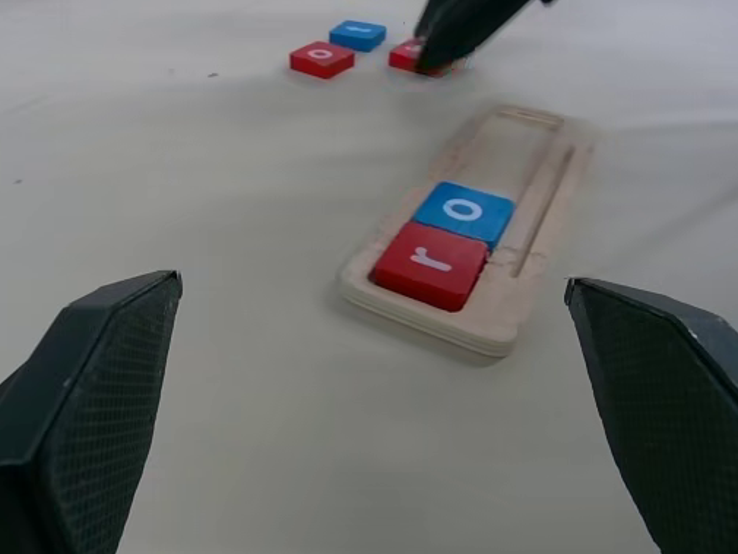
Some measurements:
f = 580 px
How much distance separates the camera from the surface at (485, 391)? Report lengths in inches. Answer: Somewhere near 7.0 inches.
The surface at (385, 179) to the surface at (564, 244), how far? Report lengths in inches. Answer: Just about 3.3 inches.
Which is the closer of the two, the surface at (385, 179) or the surface at (611, 335)? Answer: Looks like the surface at (611, 335).
